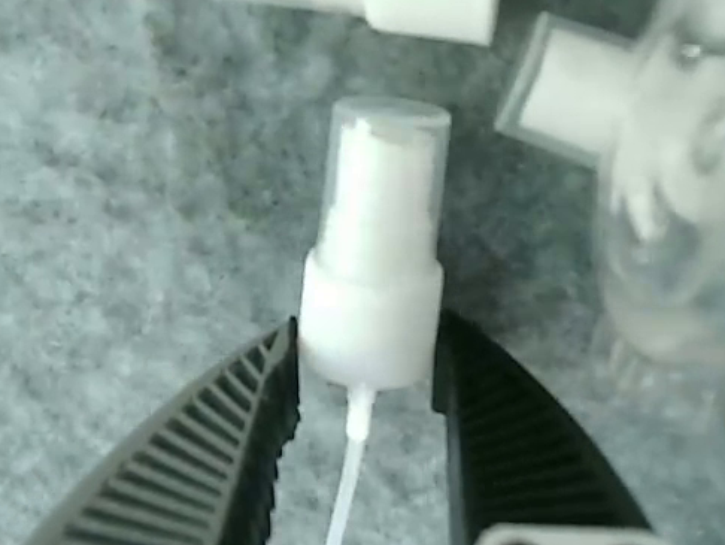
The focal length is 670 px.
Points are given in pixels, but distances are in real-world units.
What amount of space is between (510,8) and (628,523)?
7.9 cm

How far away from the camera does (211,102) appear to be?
0.405 feet

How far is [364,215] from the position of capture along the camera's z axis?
0.105 meters

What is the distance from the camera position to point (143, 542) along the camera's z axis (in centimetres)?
8.1

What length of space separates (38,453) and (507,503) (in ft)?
0.389

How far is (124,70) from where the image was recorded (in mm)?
123

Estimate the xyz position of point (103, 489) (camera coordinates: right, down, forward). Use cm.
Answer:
(-3.4, 2.8, 8.9)

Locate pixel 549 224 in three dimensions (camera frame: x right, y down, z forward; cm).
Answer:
(3.4, -0.9, 12.2)

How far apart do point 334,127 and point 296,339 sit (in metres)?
0.039

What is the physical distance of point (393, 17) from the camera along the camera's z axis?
9.8 cm

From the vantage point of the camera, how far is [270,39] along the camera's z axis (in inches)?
4.63

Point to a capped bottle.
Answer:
(724, 170)

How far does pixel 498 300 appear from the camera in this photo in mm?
129

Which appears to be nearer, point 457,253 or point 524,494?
point 524,494

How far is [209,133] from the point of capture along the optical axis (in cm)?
12.6

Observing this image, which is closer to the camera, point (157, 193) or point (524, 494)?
point (524, 494)

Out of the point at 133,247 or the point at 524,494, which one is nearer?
the point at 524,494
